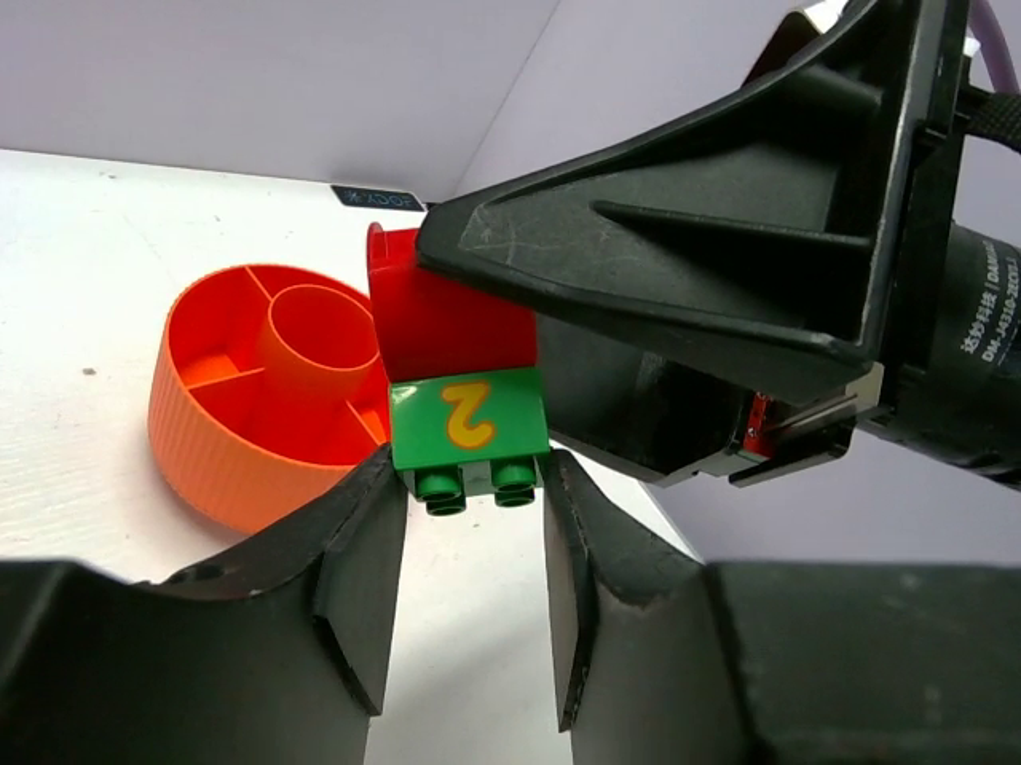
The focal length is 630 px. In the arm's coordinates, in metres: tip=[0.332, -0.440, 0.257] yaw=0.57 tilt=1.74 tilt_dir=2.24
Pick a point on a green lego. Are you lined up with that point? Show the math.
Green lego: at (469, 431)
Spot straight below the gripper: (475, 458)
Offset right in the image ≈ -0.011 m
Offset up in the image ≈ -0.014 m, ignoring height (the point only appears above the landing spot because of the viewpoint)
Image right, in the arm's axes = (cos(yaw), sin(yaw)) = (cos(0.57), sin(0.57)) = (0.842, 0.540)
Image up, in the arm's axes = (-sin(yaw), cos(yaw)) = (-0.540, 0.842)
Move = offset right × image right + offset up × image up = -0.011 × (0.842, 0.540) + (-0.014) × (-0.540, 0.842) = (-0.002, -0.018) m
Goal = tip + move = (0.332, -0.440) + (-0.002, -0.018) = (0.330, -0.458) m
Length of the move = √((-0.002)² + (-0.018)²) = 0.018 m
Lined up (within 0.02 m)? 0.018 < 0.02, so yes
